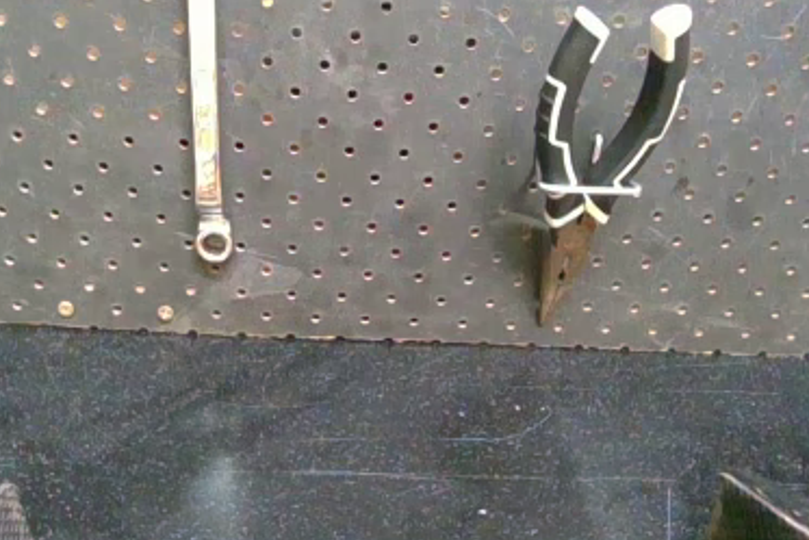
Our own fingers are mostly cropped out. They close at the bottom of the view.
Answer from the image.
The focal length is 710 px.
With respect to the fingers, the wrench located at x=202, y=68 is located on the left.
